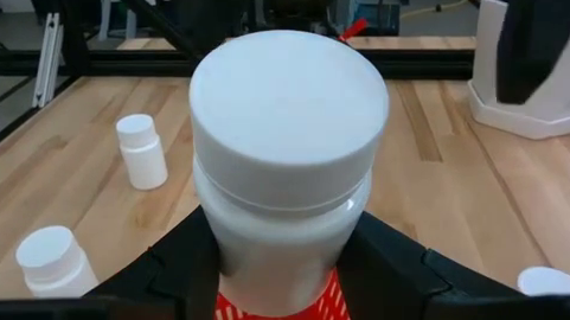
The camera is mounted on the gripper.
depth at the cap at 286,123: 6 centimeters
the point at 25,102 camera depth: 55 centimeters
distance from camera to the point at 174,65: 61 centimeters
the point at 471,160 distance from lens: 42 centimeters
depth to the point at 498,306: 5 centimeters
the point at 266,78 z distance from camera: 7 centimeters
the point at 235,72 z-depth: 7 centimeters
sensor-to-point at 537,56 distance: 6 centimeters
